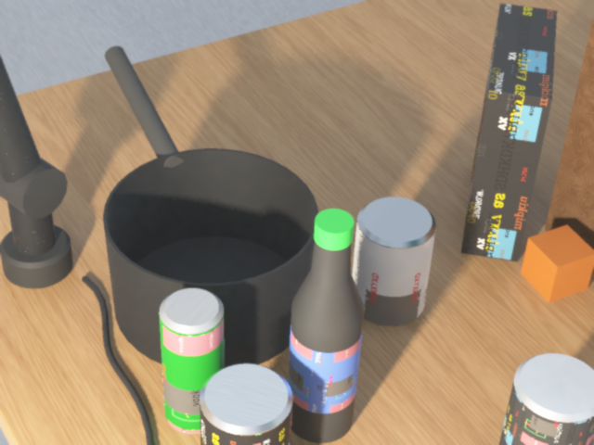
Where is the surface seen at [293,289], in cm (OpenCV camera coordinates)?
(-0.3, 6.2, 106.9)

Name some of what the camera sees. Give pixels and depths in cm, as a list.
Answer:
- block (558, 263): 115.1 cm
- bottle (326, 336): 94.3 cm

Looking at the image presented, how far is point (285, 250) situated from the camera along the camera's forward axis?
120.0cm

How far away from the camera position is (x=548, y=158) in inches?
53.79

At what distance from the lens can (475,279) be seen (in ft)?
3.94

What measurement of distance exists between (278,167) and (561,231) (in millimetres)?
296

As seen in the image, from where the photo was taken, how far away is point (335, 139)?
1379 mm

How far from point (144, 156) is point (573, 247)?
493 mm

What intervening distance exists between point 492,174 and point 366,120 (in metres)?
0.29

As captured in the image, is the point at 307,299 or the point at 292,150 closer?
the point at 307,299

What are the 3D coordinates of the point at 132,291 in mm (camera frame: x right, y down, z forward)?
(-148, 62, 1054)

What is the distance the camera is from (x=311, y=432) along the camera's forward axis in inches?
40.24

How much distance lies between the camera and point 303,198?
1.13m

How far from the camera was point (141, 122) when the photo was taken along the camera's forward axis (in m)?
1.19

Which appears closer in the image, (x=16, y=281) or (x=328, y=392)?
(x=328, y=392)

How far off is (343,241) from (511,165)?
311 mm

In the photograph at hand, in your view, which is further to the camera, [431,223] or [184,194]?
[184,194]

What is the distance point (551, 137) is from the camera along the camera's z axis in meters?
1.40
